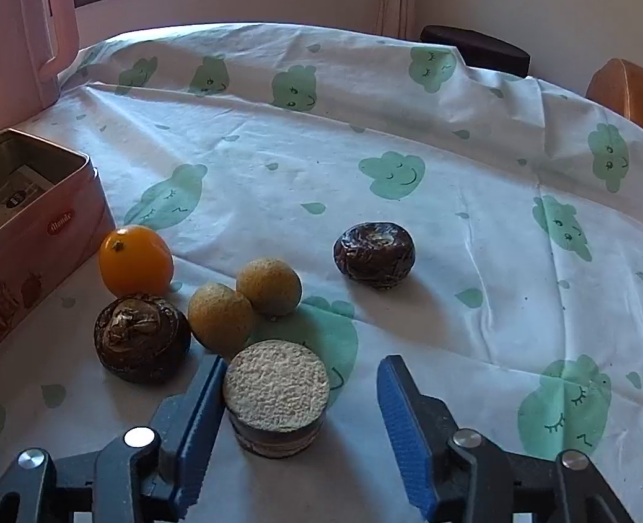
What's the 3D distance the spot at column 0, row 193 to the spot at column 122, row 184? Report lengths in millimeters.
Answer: 117
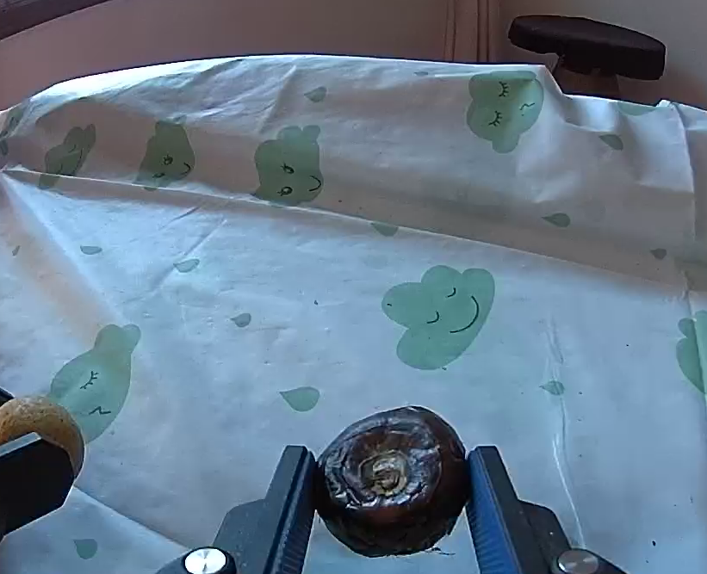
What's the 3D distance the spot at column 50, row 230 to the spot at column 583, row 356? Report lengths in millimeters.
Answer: 298
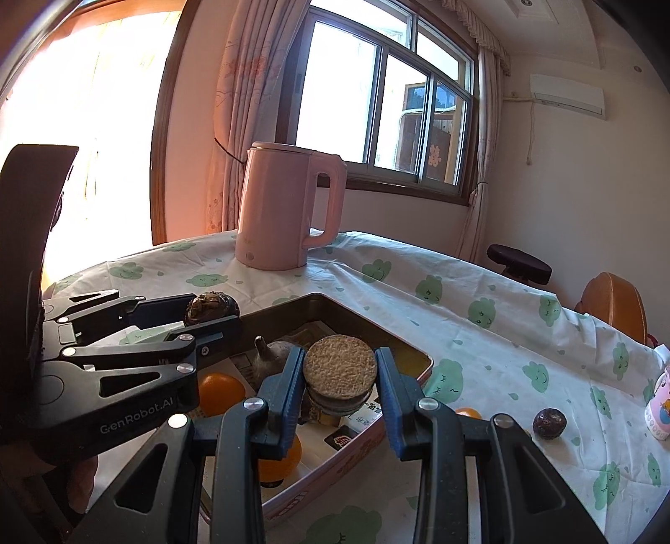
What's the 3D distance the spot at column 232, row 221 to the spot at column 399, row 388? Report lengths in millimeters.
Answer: 1002
